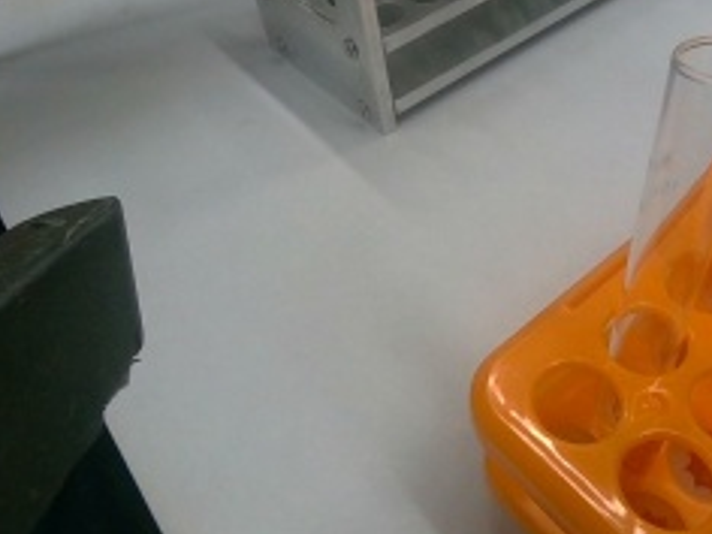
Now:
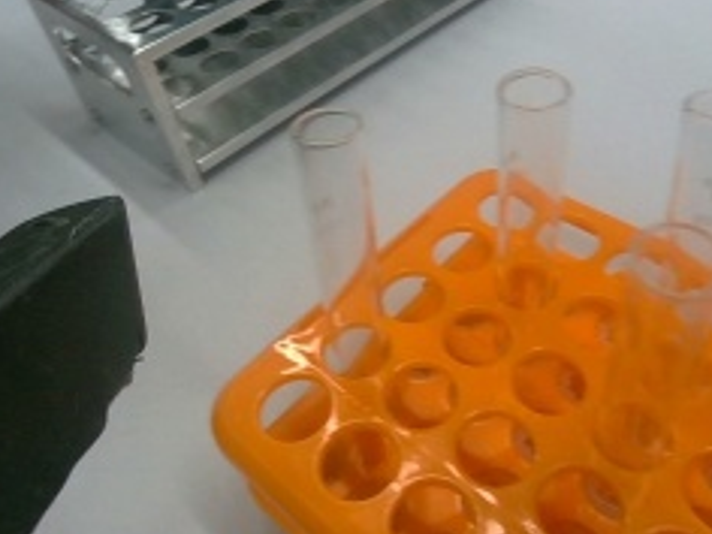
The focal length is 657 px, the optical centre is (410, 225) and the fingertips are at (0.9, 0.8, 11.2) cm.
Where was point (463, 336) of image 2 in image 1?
out of view
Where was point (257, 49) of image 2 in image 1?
out of view
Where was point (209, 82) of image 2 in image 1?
[419, 14]
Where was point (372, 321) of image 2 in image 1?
[661, 301]
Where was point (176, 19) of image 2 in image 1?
out of view
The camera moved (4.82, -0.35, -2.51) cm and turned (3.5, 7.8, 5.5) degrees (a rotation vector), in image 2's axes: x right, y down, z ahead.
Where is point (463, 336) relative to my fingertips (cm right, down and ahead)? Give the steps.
Match in image 1: out of view, so can't triangulate
Depth ≈ 17.7 cm
Right of the camera = (x − centre x) × depth ÷ focal length = (463 − 410) × 17.7 ÷ 657 = 1.4 cm
Down from the camera = (y − centre y) × depth ÷ focal length = (336 − 225) × 17.7 ÷ 657 = 3.0 cm
Offset = (right, down, depth) − fingertips = (1.4, 3.0, 17.7) − (0.9, 0.8, 11.2) = (0.5, 2.2, 6.5) cm
Between the fingers? no
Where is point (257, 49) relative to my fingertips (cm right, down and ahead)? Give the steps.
Match in image 1: out of view, so can't triangulate
Depth ≈ 29.8 cm
Right of the camera = (x − centre x) × depth ÷ focal length = (257 − 410) × 29.8 ÷ 657 = -6.9 cm
Down from the camera = (y − centre y) × depth ÷ focal length = (49 − 225) × 29.8 ÷ 657 = -8.0 cm
Offset = (right, down, depth) − fingertips = (-6.9, -8.0, 29.8) − (0.9, 0.8, 11.2) = (-7.8, -8.8, 18.6) cm
Between the fingers? no
